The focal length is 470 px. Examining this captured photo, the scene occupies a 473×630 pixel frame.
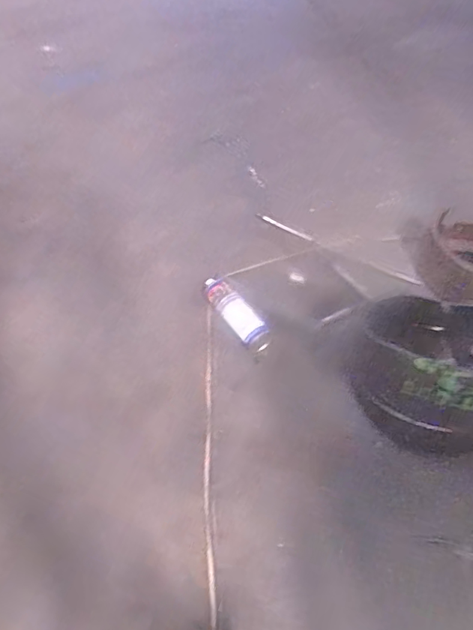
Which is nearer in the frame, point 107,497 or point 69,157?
point 107,497

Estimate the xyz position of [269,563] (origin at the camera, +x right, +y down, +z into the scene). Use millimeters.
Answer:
(54, 403, 763)

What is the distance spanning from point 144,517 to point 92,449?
17.6 cm

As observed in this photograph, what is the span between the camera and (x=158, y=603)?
712mm

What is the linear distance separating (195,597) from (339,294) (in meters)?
0.991

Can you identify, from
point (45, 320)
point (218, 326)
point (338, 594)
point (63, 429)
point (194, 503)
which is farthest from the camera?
point (45, 320)

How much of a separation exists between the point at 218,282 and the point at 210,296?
0.119 feet

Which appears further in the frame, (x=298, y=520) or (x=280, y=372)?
(x=280, y=372)

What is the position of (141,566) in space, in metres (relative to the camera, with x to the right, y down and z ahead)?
(-0.151, 0.398, 0.747)

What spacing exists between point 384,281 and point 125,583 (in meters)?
1.002

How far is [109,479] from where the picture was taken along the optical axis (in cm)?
84.4

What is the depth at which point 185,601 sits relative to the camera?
71.6cm

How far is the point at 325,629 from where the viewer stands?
2.420 ft

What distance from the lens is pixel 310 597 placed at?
740 millimetres

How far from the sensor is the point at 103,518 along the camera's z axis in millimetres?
790

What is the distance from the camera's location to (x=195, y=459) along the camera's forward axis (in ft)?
2.881

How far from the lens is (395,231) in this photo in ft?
4.068

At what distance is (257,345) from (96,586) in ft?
1.750

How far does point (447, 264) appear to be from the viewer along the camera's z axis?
1.155 m

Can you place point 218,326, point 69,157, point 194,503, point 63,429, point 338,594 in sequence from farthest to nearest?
point 69,157 → point 218,326 → point 63,429 → point 194,503 → point 338,594

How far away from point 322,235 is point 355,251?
11.1cm

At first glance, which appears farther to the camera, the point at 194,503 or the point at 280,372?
the point at 280,372

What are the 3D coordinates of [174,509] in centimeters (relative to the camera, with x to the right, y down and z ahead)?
(-10.6, 33.4, 80.8)
